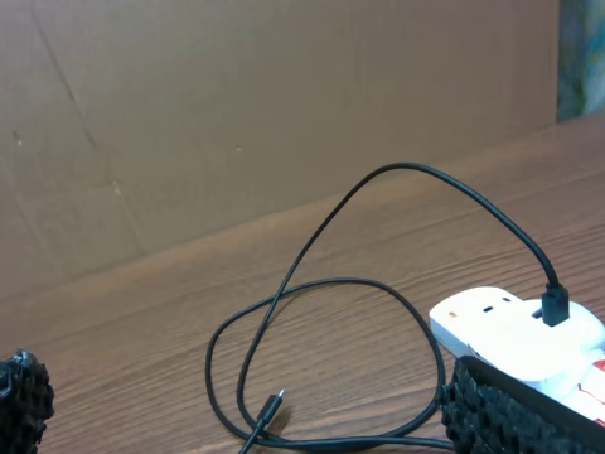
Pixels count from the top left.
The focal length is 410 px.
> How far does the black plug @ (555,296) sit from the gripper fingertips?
221 mm away.
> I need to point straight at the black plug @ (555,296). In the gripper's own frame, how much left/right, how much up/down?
Move 172 mm to the right and 63 mm down.
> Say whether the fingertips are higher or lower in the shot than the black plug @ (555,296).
The fingertips are lower in the shot.
